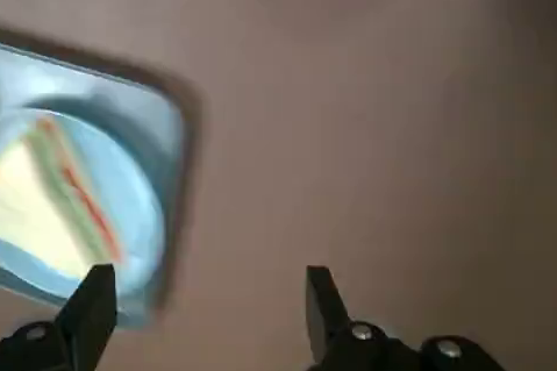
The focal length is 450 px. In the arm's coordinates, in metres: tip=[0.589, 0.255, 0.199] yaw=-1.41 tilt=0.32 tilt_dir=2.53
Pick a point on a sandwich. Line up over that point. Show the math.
Sandwich: at (40, 202)
Where the gripper would land: (285, 110)
Error right in the image: about -0.168 m
Error up in the image: about -0.060 m
Image right, in the arm's axes = (cos(yaw), sin(yaw)) = (cos(-1.41), sin(-1.41)) = (0.160, -0.987)
Image up, in the arm's axes = (-sin(yaw), cos(yaw)) = (0.987, 0.160)
Move = error right * image right + error up * image up = -0.168 * (0.160, -0.987) + (-0.060) * (0.987, 0.160) = (-0.086, 0.156) m
Goal = tip + move = (0.589, 0.255) + (-0.086, 0.156) = (0.503, 0.411) m
Distance to move = sqrt((-0.086)^2 + 0.156^2) = 0.178 m
Lined up to begin with (within 0.02 m)? 0.178 >= 0.02, so no
